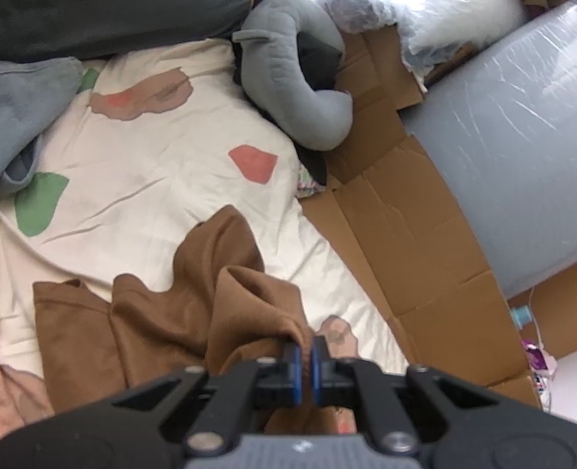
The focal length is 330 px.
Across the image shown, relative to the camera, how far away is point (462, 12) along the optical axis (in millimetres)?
435

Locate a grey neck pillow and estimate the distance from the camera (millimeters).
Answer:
[302,87], 458 millimeters

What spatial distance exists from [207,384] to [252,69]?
0.45 meters

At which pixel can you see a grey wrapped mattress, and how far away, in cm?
(537, 140), 46.1 cm

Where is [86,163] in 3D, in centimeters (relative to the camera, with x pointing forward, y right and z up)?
(30.1, -21.9, 8.2)

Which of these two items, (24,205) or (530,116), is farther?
(530,116)

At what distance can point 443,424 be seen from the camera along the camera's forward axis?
5.8 cm

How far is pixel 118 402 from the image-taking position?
67 mm

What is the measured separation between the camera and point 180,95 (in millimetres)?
409

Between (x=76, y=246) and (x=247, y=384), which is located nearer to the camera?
(x=247, y=384)

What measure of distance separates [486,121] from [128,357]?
66.8cm

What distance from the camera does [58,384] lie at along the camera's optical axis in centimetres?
18.7

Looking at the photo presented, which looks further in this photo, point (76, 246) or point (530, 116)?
point (530, 116)

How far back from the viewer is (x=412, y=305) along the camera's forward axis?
24.15 inches

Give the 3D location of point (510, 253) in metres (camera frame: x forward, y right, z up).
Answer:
(0.525, 0.427, -0.027)

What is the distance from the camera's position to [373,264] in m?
0.67

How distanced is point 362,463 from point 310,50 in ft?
1.90

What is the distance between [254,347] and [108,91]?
16.01 inches

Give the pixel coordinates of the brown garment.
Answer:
(235, 305)

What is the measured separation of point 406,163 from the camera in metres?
0.61
